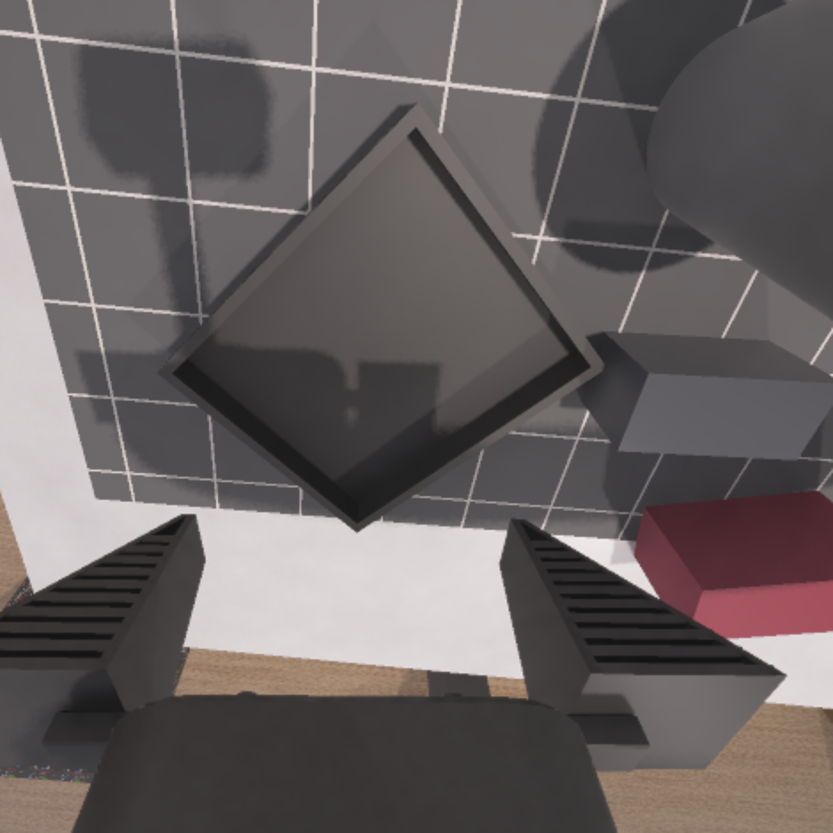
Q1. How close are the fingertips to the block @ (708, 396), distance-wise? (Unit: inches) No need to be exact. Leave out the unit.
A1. 6

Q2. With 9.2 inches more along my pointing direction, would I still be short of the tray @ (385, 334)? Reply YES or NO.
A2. NO

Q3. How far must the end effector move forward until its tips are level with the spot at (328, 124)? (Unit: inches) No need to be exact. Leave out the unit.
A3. 4

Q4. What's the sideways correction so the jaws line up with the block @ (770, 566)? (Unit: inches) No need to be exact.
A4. 8 to the right

